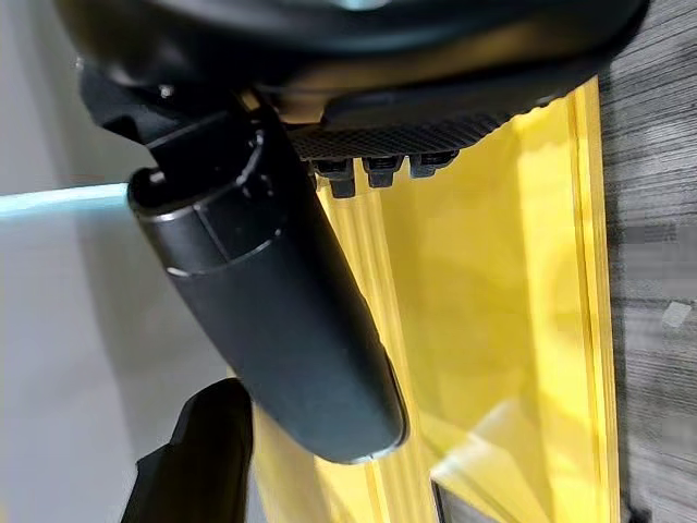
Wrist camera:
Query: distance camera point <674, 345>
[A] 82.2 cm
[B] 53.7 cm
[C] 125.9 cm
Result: B
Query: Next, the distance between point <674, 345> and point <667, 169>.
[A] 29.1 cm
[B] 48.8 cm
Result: A
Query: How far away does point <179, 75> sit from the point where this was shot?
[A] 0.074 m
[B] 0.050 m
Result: B
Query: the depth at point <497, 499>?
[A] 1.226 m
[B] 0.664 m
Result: B
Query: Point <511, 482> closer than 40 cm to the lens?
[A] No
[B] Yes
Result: A
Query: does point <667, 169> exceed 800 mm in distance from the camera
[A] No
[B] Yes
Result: A
